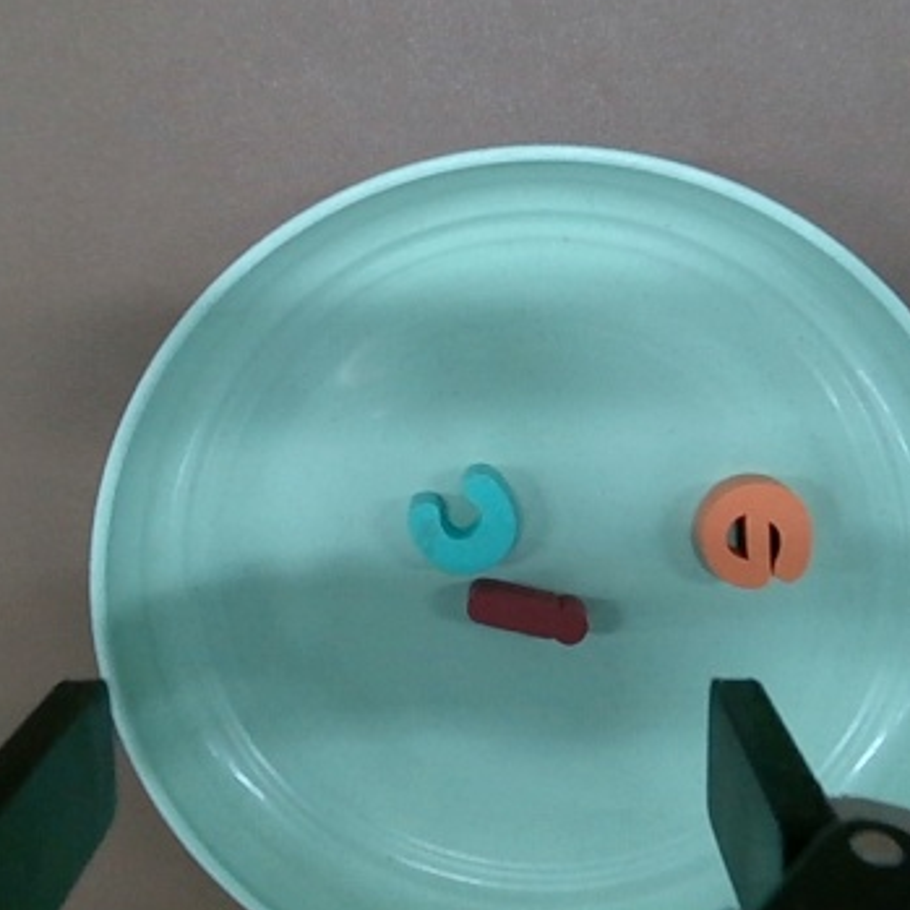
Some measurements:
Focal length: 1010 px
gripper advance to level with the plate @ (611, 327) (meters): 0.071
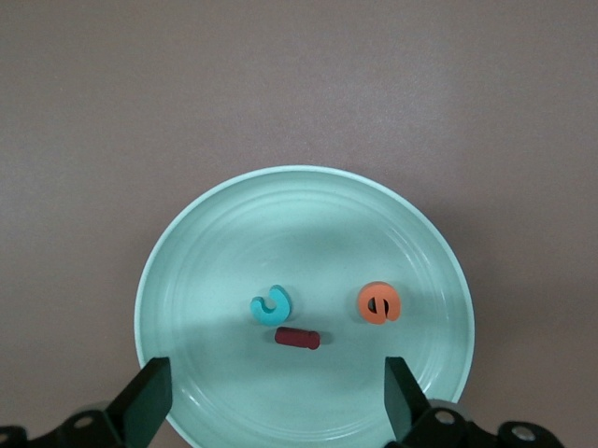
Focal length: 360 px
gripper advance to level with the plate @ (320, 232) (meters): 0.064
